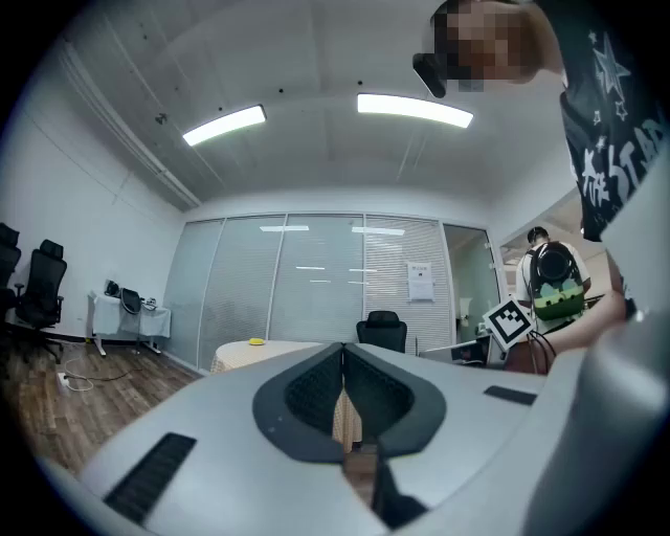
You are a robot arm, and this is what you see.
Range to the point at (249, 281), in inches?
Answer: I'd say 72.6 inches.
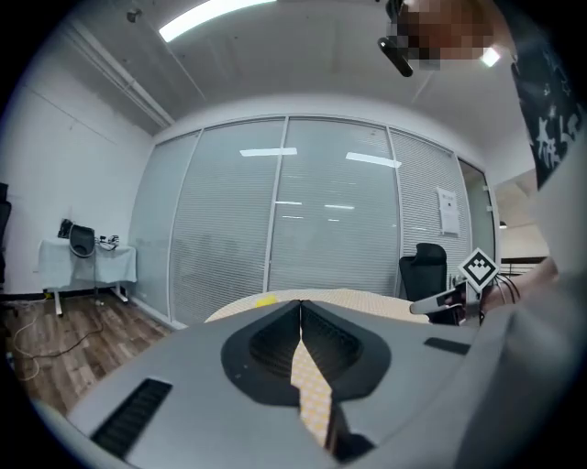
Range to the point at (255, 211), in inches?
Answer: I'd say 43.5 inches.
